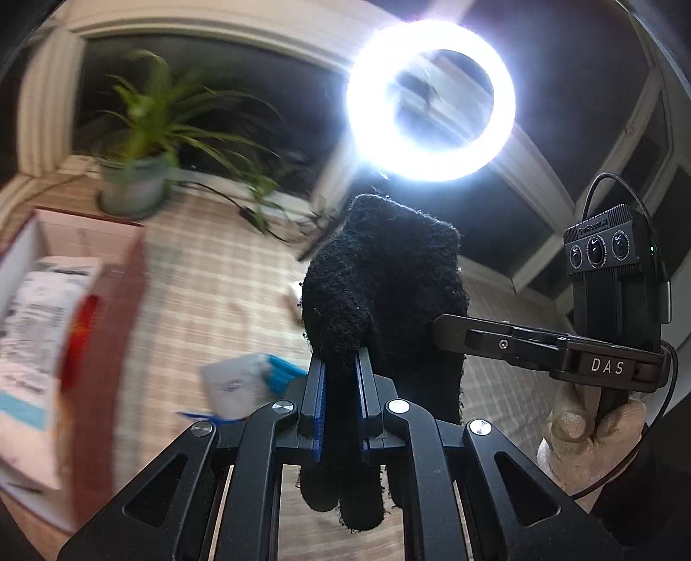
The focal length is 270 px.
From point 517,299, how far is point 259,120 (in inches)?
42.59

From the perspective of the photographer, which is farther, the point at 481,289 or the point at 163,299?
the point at 481,289

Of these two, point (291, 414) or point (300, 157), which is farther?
point (300, 157)

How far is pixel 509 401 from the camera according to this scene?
46.0cm

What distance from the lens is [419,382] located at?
134 millimetres

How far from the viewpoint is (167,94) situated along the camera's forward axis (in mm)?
249

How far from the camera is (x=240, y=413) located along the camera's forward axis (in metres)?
0.236

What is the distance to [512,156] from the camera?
1.567 feet

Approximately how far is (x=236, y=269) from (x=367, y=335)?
313 mm

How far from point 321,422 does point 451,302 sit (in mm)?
111

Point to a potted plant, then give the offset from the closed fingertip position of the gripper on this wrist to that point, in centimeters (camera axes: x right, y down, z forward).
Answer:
(138, 172), offset (-29.4, -20.2, 14.6)

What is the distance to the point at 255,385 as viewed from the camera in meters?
0.259

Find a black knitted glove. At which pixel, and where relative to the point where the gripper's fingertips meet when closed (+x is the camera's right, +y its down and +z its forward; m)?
(380, 284), offset (0.023, -0.036, 0.019)

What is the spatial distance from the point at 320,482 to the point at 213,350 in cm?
23.1

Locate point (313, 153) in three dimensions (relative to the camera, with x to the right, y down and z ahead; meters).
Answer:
(-0.056, -0.273, 0.492)

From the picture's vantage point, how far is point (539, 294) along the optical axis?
111.7 cm

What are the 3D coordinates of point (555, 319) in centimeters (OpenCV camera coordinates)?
(118.2, 17.7, 110.3)

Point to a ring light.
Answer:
(432,99)

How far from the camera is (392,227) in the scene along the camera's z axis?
0.171 meters

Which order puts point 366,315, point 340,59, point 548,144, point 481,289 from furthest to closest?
point 481,289
point 548,144
point 340,59
point 366,315
